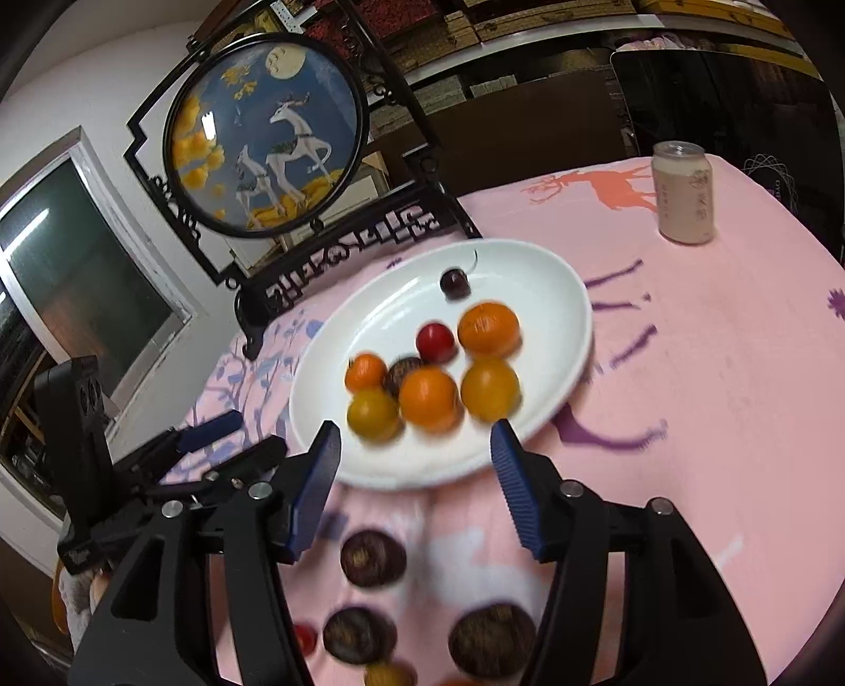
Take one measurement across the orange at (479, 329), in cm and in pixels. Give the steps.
Actual span ≈ 4.4 cm
Opposite edges: (457, 329), (519, 329)
Apparent span = 519 - 457 = 62 px
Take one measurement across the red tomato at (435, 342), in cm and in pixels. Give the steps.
Actual span ≈ 3.2 cm
Opposite edges: (426, 324), (445, 362)
Apparent span = sqrt((445 - 426)^2 + (362 - 324)^2) = 42 px
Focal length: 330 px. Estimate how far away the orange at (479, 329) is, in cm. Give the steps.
Distance from the camera = focal length * actual span / apparent span = 330 * 4.4 / 62 = 23.4 cm
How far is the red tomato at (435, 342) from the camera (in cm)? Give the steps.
Distance from the camera = focal length * actual span / apparent span = 330 * 3.2 / 42 = 25.1 cm
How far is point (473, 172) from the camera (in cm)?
97.5
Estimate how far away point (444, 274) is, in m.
0.301
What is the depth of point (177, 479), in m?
0.332
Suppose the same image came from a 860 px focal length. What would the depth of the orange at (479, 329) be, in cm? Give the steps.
Distance from the camera = focal length * actual span / apparent span = 860 * 4.4 / 62 = 61.0 cm
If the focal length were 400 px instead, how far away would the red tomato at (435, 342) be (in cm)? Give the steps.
Distance from the camera = focal length * actual span / apparent span = 400 * 3.2 / 42 = 30.5 cm
